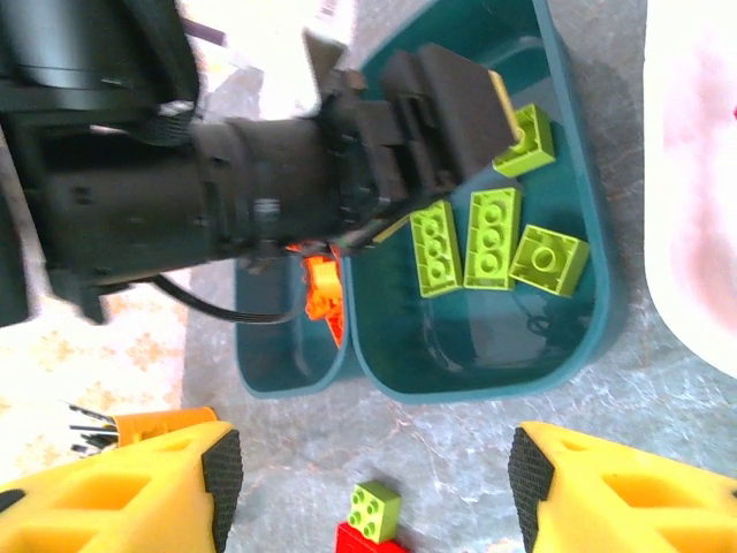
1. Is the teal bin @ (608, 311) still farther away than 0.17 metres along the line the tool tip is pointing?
no
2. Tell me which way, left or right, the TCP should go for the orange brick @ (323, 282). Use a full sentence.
To reach the orange brick @ (323, 282), the hand has to go left.
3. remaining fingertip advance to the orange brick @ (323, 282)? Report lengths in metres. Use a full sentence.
Along the tool axis, the orange brick @ (323, 282) sits beyond the tool tip by 0.277 metres.
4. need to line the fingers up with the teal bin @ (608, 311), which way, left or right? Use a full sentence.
Horizontally, the teal bin @ (608, 311) is offset from the gripper to the right.
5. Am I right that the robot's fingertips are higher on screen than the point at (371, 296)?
No.
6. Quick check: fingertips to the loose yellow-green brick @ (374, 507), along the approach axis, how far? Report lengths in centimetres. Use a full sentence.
Along the gripper's pointing direction, the loose yellow-green brick @ (374, 507) lies ahead of the fingertips by 14.9 centimetres.
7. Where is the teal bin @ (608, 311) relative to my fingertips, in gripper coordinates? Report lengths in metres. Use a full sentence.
It's 0.097 metres to the right, 0.023 metres down and 0.091 metres forward in the gripper's frame.
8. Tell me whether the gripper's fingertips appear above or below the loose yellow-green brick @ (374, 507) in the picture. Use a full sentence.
The gripper's fingertips appear above the loose yellow-green brick @ (374, 507) in the picture.
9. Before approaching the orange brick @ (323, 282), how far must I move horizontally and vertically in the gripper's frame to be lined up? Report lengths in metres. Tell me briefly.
It's 0.044 metres to the left and 0.105 metres down.
